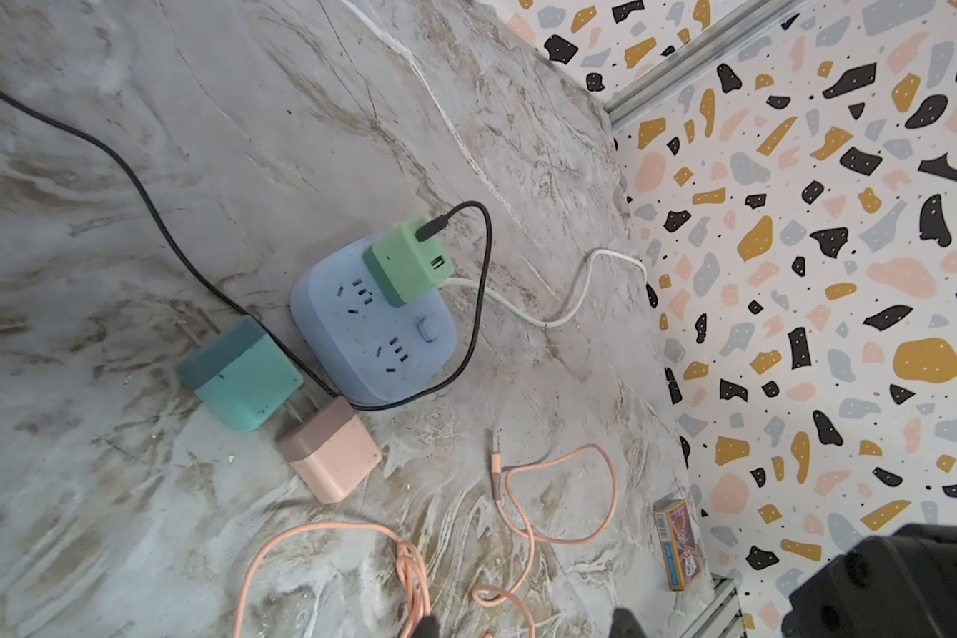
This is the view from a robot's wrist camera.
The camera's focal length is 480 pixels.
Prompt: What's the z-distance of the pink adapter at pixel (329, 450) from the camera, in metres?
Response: That's 0.272 m.

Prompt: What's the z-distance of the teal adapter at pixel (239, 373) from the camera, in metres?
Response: That's 0.246 m.

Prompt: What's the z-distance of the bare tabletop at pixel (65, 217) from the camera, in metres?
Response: That's 0.229 m.

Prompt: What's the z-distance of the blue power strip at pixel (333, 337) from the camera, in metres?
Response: That's 0.288 m.

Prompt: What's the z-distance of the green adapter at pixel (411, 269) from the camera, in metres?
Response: That's 0.297 m.

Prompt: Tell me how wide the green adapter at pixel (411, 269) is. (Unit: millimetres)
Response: That'd be about 49 mm.

